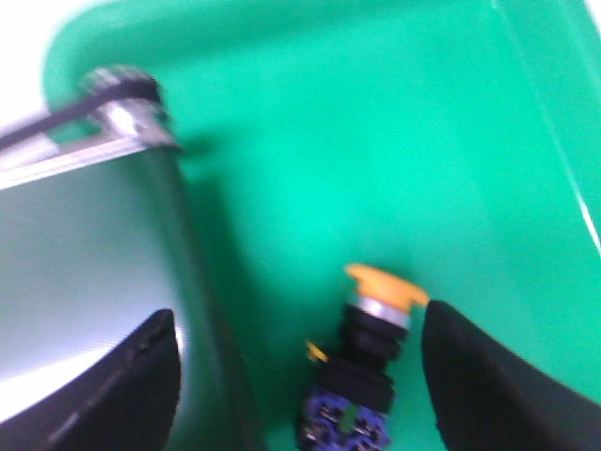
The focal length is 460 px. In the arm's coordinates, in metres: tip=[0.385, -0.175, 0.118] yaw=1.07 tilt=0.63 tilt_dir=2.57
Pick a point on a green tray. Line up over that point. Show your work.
Green tray: pixel (376, 141)
Where the gripper would land: (296, 341)
Error right in the image: about 0.043 m
Error up in the image: about 0.101 m
Image right, in the arm's axes = (cos(yaw), sin(yaw)) = (cos(1.07), sin(1.07)) = (0.480, 0.877)
Image up, in the arm's axes = (-sin(yaw), cos(yaw)) = (-0.877, 0.480)
Move = error right * image right + error up * image up = 0.043 * (0.480, 0.877) + 0.101 * (-0.877, 0.480) = (-0.068, 0.086) m
Goal = tip + move = (0.385, -0.175) + (-0.068, 0.086) = (0.317, -0.089) m
Length of the move = sqrt((-0.068)^2 + 0.086^2) = 0.110 m
Lined up before the move (within 0.02 m)? 0.110 >= 0.02, so no
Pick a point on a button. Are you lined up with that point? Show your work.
Button: pixel (368, 357)
Where the gripper would land: (296, 341)
Error right in the image: about 0.028 m
Error up in the image: about -0.006 m
Image right, in the arm's axes = (cos(yaw), sin(yaw)) = (cos(1.07), sin(1.07)) = (0.480, 0.877)
Image up, in the arm's axes = (-sin(yaw), cos(yaw)) = (-0.877, 0.480)
Move = error right * image right + error up * image up = 0.028 * (0.480, 0.877) + (-0.006) * (-0.877, 0.480) = (0.019, 0.022) m
Goal = tip + move = (0.385, -0.175) + (0.019, 0.022) = (0.404, -0.153) m
Length of the move = sqrt(0.019^2 + 0.022^2) = 0.029 m
Lined up (within 0.02 m)? 0.029 >= 0.02, so no
